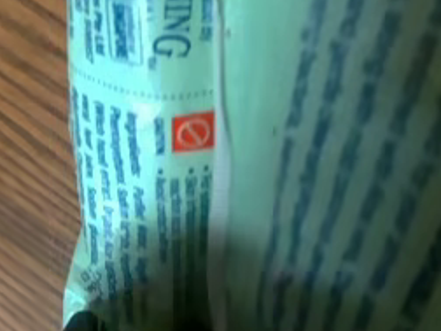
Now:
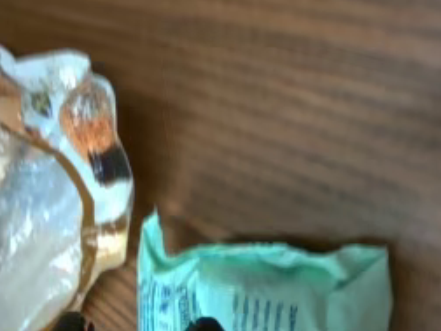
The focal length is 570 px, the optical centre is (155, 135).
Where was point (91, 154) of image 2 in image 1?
out of view
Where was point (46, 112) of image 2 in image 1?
out of view
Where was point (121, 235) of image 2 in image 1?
out of view
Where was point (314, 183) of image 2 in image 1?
out of view
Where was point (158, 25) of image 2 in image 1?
out of view
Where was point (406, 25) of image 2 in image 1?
out of view
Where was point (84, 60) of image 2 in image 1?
out of view
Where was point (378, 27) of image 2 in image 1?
out of view
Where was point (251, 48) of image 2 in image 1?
out of view
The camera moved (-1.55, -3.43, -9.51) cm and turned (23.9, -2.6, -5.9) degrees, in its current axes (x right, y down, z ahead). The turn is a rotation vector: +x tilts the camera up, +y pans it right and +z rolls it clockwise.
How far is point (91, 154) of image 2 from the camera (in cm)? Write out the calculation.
Match in image 1: out of view, so can't triangulate
Estimated depth: about 20.1 cm
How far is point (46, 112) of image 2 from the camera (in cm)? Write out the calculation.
Match in image 1: out of view, so can't triangulate
Estimated depth: about 20.5 cm
